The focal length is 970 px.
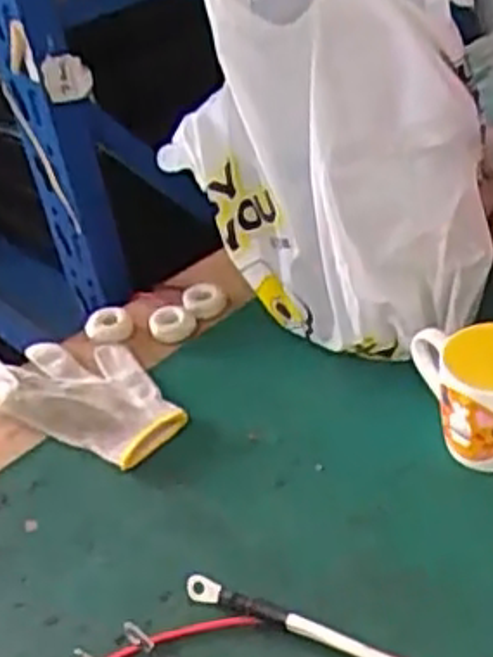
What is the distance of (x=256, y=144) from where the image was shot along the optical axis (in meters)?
0.818

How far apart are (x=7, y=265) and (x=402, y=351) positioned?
690 mm

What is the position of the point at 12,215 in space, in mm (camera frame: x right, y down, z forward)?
(-332, -158, 1469)

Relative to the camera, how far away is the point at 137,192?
43.05 inches

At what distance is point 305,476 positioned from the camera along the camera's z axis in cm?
79.4

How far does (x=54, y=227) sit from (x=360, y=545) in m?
0.487

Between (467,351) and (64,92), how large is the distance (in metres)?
0.433

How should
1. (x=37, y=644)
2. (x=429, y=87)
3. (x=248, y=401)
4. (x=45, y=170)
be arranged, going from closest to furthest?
(x=37, y=644) < (x=429, y=87) < (x=248, y=401) < (x=45, y=170)

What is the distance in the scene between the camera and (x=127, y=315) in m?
0.966

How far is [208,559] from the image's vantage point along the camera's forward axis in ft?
2.426

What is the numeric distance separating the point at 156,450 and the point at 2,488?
0.130 meters

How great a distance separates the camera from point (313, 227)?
31.34 inches

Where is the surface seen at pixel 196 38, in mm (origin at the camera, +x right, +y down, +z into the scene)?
(-51, -305, 1094)

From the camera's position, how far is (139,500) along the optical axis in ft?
2.575

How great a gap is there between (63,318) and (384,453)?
68.5cm

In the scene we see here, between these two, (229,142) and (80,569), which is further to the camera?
(229,142)

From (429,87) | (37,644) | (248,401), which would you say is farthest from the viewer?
(248,401)

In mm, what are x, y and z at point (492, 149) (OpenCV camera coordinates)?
(252, -181, 1005)

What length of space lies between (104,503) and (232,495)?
10.3 centimetres

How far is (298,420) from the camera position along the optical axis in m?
0.837

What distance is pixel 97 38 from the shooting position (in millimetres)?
1019

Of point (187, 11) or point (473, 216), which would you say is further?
point (187, 11)

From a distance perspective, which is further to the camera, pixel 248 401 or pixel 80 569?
pixel 248 401
